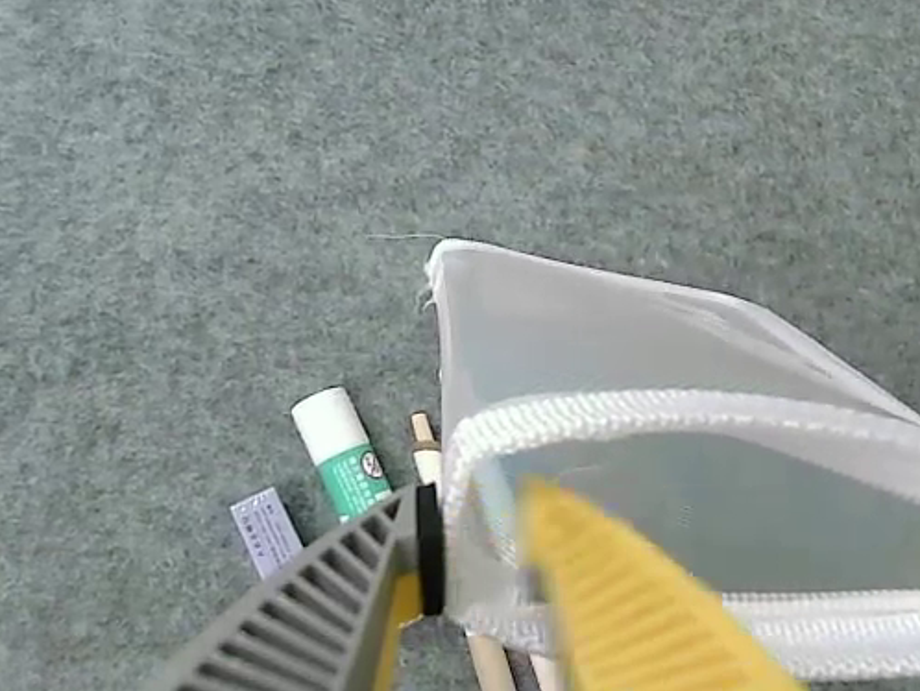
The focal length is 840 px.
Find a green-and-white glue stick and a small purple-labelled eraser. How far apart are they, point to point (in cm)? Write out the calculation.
Green-and-white glue stick: pixel (340, 475), depth ≈ 27.4 cm
Small purple-labelled eraser: pixel (266, 529), depth ≈ 26.7 cm
Offset across the image ≈ 2.7 cm
Depth offset = 27.4 - 26.7 = 0.7 cm
Distance = √(offset across the image² + depth offset²) = √(2.7² + 0.7²) = 2.8 cm
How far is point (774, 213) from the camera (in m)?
0.350
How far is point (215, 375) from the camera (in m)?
0.289
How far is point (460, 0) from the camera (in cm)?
34.5
